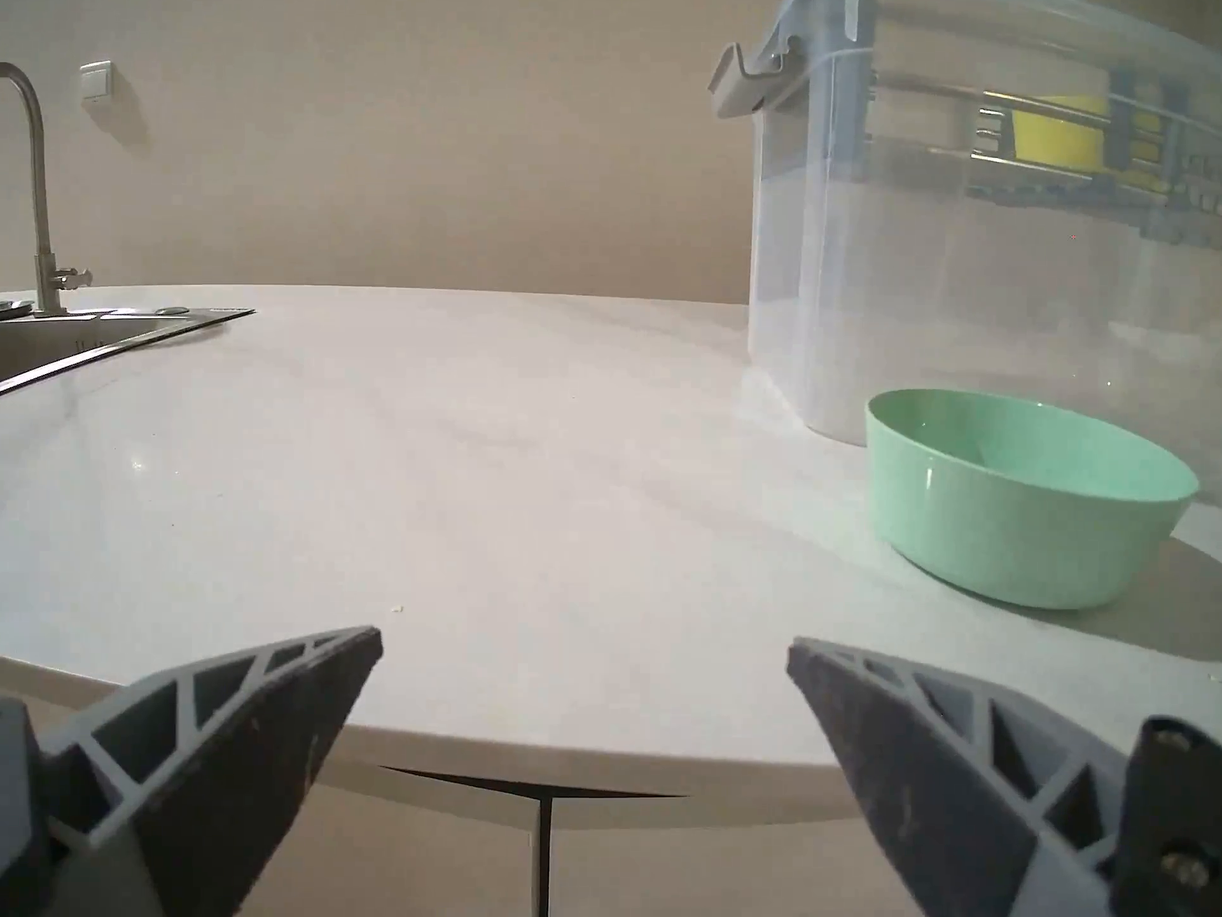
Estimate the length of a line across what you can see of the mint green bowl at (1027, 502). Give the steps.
True size ≈ 9.4 cm
Opposite edges: (870, 459), (1161, 541)
Apparent size = sqrt((1161 - 870)^2 + (541 - 459)^2) = 302 px
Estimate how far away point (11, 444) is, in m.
0.279
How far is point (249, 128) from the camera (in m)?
1.061
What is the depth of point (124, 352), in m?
0.478
